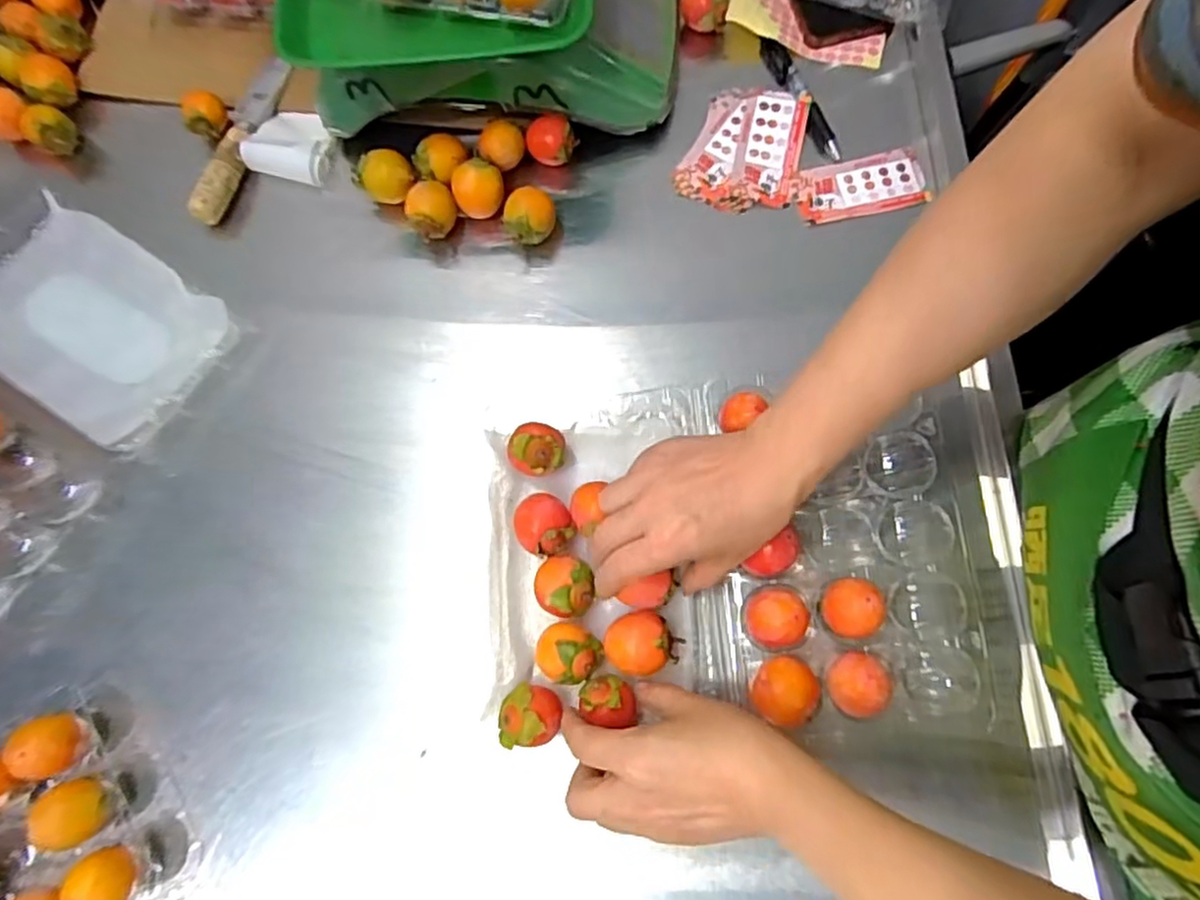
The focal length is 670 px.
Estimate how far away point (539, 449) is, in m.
0.454
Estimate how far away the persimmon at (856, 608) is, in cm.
42.0
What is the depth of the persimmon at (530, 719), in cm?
42.8
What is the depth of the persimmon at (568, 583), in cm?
44.9
